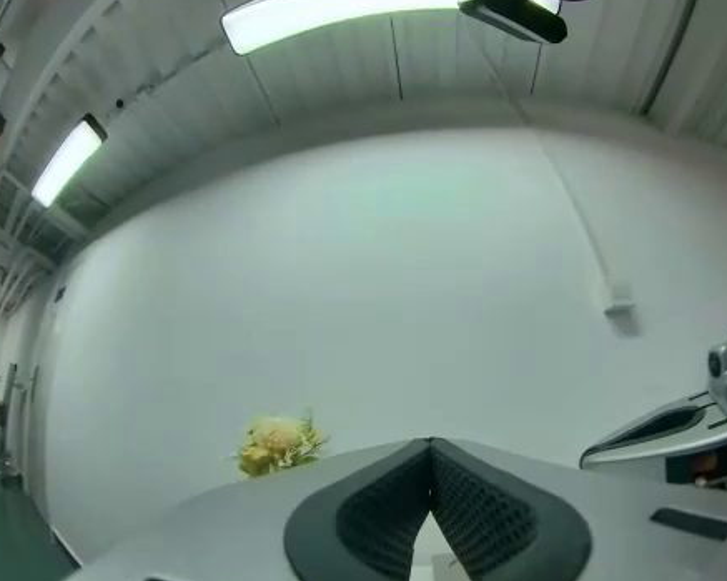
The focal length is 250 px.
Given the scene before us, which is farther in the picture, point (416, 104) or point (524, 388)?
point (416, 104)

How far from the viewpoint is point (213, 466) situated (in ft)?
1.944

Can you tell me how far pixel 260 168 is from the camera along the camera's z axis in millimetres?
1195

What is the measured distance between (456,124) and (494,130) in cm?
17.2

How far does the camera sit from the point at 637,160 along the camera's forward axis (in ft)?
2.094

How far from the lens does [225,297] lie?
0.852 metres

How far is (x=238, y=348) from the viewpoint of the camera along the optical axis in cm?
73.6

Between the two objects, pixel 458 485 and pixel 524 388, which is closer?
pixel 458 485

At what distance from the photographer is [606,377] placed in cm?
38.9

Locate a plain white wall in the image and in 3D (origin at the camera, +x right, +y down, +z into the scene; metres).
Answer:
(398, 282), at (0.093, -0.023, 0.674)

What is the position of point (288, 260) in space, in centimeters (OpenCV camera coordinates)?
(-24.3, -9.8, 83.1)

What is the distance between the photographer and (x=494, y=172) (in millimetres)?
775

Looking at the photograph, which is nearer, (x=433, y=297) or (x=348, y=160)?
(x=433, y=297)

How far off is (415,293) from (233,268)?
0.661 m

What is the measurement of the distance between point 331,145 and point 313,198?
0.360 m

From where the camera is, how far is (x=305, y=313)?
2.351 ft

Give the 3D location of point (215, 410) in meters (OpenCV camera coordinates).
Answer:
(-0.450, 0.333, 0.669)

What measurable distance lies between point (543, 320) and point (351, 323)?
19.37 inches
